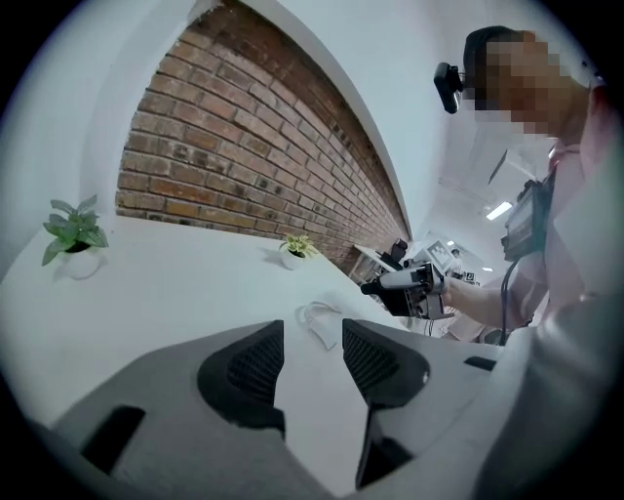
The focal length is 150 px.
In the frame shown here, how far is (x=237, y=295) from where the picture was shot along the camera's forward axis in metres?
0.216

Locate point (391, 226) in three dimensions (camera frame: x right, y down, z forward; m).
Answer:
(1.219, -0.356, 2.068)

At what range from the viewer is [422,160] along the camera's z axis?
1207 mm

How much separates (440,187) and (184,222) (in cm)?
433.1

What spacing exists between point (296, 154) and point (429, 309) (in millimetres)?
691

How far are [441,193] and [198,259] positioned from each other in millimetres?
4434

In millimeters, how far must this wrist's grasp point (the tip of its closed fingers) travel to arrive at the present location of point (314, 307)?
191

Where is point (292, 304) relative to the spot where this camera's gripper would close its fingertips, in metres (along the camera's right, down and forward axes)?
(-0.044, 0.050, 0.155)

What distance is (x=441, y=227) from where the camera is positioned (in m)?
3.335

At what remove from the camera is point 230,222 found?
1.804ft

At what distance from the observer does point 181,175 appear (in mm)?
345

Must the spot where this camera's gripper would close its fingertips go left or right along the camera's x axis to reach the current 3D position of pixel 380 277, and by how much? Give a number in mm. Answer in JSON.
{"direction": "right", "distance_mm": 120}

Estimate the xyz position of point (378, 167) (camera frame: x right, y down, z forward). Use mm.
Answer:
(531, -648, 1016)

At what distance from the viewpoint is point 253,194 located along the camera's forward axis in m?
0.553

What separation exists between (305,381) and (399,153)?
4.114 ft

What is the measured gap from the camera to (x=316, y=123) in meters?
0.533

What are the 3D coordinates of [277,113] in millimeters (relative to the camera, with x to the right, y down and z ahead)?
(-125, -499, 420)

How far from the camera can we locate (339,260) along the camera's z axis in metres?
1.447

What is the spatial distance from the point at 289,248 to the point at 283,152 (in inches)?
17.03

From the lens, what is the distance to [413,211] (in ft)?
6.507

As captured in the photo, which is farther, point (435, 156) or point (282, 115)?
point (435, 156)

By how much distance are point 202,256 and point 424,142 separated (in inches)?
72.38

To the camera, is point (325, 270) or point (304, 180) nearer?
point (325, 270)

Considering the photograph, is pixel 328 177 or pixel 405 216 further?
pixel 405 216

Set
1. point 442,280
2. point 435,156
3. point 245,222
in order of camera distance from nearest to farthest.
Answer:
point 442,280 → point 245,222 → point 435,156

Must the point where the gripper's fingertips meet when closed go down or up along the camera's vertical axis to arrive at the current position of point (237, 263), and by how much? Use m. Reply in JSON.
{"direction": "up", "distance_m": 0.025}

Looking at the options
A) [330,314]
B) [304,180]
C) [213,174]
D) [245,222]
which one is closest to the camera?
[330,314]
